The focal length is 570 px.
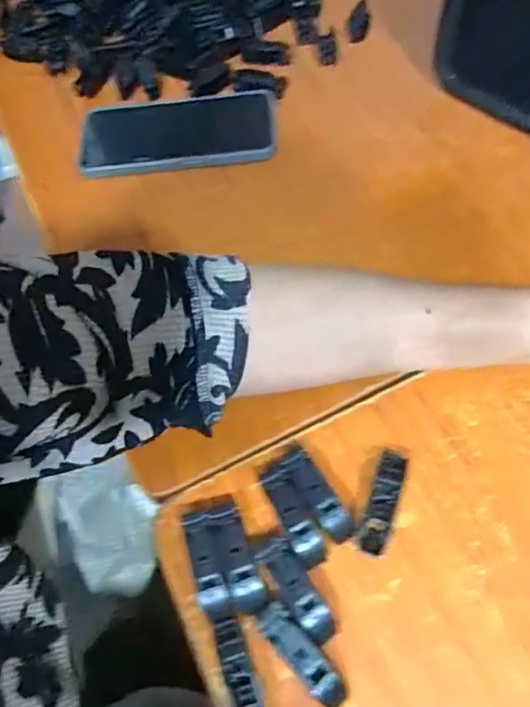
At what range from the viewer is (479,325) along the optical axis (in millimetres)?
308

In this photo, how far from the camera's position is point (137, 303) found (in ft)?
0.881

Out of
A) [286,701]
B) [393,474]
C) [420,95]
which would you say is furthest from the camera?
[420,95]

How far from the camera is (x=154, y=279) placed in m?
0.282

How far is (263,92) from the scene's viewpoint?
1.592 ft

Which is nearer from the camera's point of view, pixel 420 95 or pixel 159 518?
pixel 159 518

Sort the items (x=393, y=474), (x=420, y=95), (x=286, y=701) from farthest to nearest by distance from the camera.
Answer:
(x=420, y=95) > (x=393, y=474) > (x=286, y=701)

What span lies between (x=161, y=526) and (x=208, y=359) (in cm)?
10.5

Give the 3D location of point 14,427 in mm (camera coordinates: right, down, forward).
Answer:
(-102, 30, 234)

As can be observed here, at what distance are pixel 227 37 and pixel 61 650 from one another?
0.508 m

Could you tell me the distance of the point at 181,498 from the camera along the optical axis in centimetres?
33.2

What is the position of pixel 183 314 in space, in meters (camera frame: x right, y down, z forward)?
(-0.040, -0.020, 0.281)

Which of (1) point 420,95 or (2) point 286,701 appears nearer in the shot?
(2) point 286,701

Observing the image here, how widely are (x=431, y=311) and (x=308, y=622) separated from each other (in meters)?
0.172

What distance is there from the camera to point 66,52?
0.532 meters

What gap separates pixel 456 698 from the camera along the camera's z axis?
27.8 centimetres

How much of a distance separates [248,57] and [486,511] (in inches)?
17.03

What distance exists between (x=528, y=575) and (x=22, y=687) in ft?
0.844

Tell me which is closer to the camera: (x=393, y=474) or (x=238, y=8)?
(x=393, y=474)

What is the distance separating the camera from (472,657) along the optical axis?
286 millimetres

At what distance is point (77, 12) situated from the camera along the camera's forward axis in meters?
0.544

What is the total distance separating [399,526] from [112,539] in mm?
245

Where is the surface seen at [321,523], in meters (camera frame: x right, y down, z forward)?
(0.030, 0.091, 0.311)
